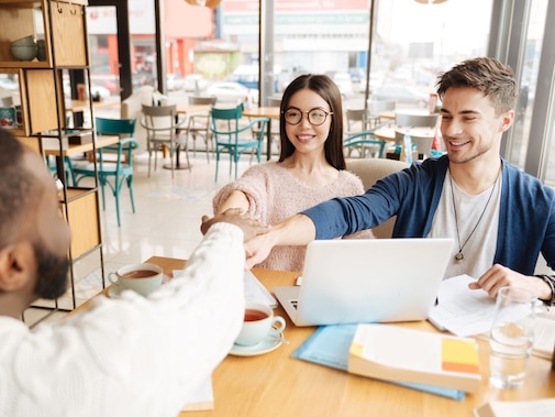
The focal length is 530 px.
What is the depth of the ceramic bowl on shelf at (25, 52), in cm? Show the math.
Edges: (11, 53), (37, 52)
Real size ≈ 13.9 cm
Size in pixels = √((37 − 11)² + (53 − 52)²) = 26 px
Depth = focal length × real size / size in pixels = 530 × 13.9 / 26 = 283.3 cm
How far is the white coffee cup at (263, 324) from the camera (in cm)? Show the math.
Edges: (234, 343), (285, 321)
Real size ≈ 12.2 cm
Size in pixels = √((285 − 234)² + (343 − 321)²) = 56 px
Depth = focal length × real size / size in pixels = 530 × 12.2 / 56 = 115.5 cm
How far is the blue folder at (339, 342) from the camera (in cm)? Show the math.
Edges: (294, 351), (465, 395)
Real size ≈ 38.4 cm
Size in pixels = √((465 − 294)² + (395 − 351)²) = 177 px
Depth = focal length × real size / size in pixels = 530 × 38.4 / 177 = 115.0 cm
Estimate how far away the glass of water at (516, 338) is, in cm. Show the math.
Edges: (517, 288), (505, 388)
Real size ≈ 21.0 cm
Size in pixels = √((517 − 505)² + (388 − 288)²) = 101 px
Depth = focal length × real size / size in pixels = 530 × 21.0 / 101 = 110.2 cm
